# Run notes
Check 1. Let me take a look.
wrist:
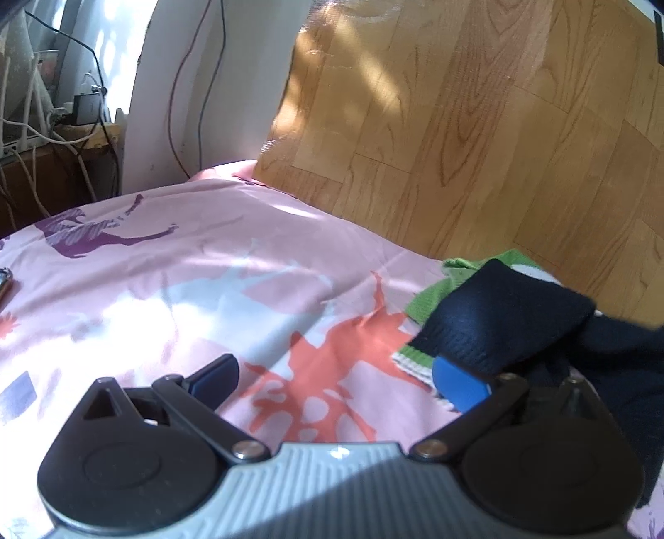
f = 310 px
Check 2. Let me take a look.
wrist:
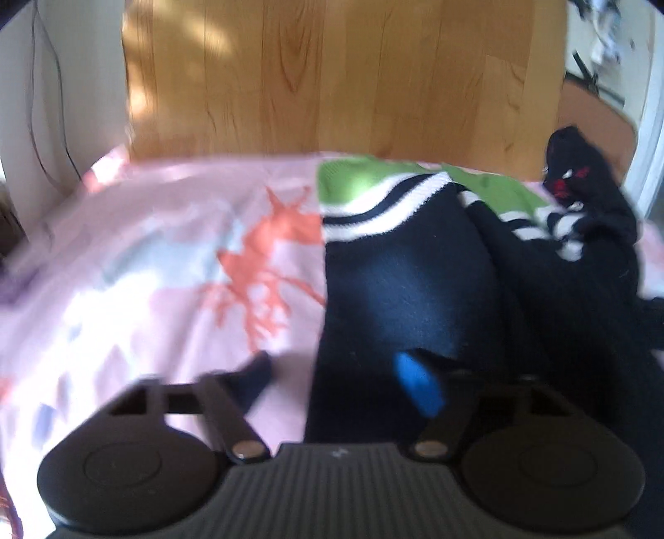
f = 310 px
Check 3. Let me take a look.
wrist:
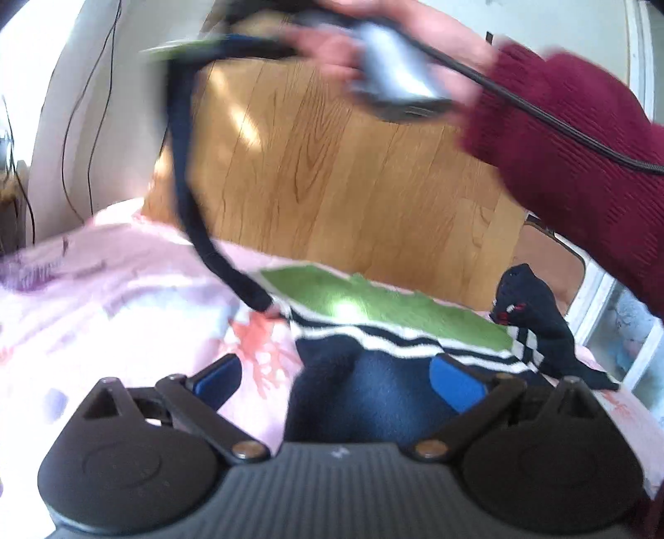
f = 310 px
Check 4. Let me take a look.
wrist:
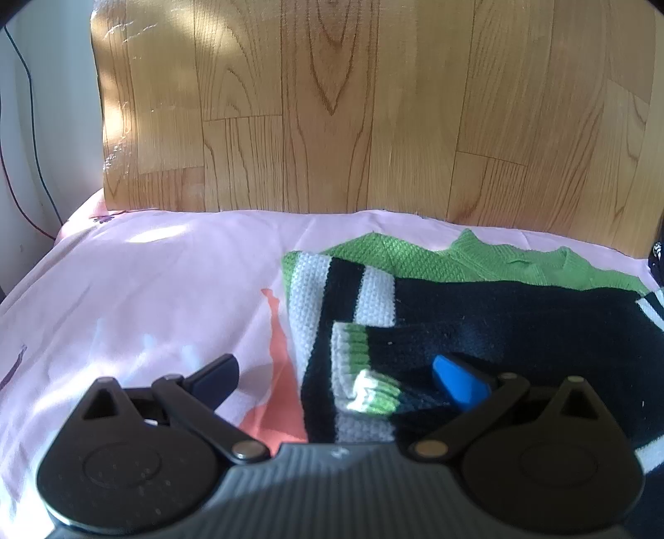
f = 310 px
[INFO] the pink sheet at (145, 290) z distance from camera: 19 centimetres.
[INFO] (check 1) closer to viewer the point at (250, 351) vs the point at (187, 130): The point at (250, 351).
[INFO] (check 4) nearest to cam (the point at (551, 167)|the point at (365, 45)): The point at (365, 45).
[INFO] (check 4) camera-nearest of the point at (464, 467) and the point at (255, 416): The point at (464, 467).
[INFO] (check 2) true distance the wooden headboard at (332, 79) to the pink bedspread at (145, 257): 34 centimetres.
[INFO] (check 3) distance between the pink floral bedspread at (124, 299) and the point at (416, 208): 49 centimetres.
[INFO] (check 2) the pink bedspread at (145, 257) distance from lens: 20 centimetres.
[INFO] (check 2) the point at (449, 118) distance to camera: 41 centimetres.
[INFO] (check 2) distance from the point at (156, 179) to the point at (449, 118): 44 centimetres.
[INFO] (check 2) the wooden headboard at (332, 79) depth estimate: 37 centimetres.
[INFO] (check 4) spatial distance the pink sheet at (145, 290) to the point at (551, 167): 40 centimetres.
